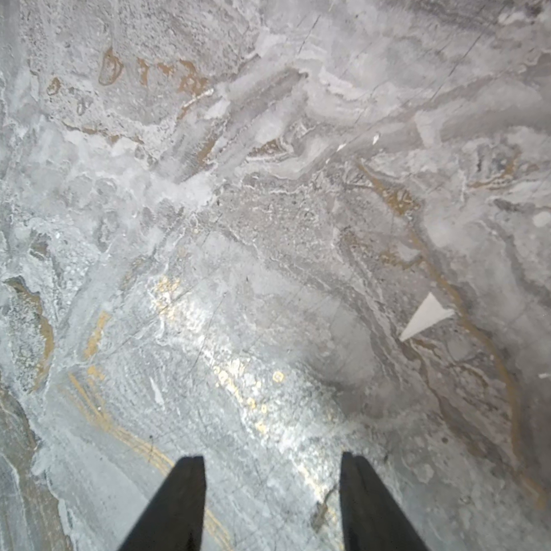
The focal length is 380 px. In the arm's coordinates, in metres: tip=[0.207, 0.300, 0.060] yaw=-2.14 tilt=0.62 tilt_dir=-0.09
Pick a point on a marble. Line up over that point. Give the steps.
Marble: pixel (146, 156)
Going straight down, the gripper lands at: (320, 412)
Error right in the image ≈ -0.078 m
Error up in the image ≈ 0.097 m
Image right, in the arm's axes = (cos(yaw), sin(yaw)) = (cos(-2.14), sin(-2.14)) = (-0.539, -0.842)
Image up, in the arm's axes = (-sin(yaw), cos(yaw)) = (0.842, -0.539)
Move = error right * image right + error up * image up = -0.078 * (-0.539, -0.842) + 0.097 * (0.842, -0.539) = (0.124, 0.013) m
Target = tip + move = (0.207, 0.300) + (0.124, 0.013) = (0.331, 0.313) m
Length of the move = sqrt(0.124^2 + 0.013^2) = 0.125 m
Lined up before moving (within 0.02 m)? 0.125 >= 0.02, so no
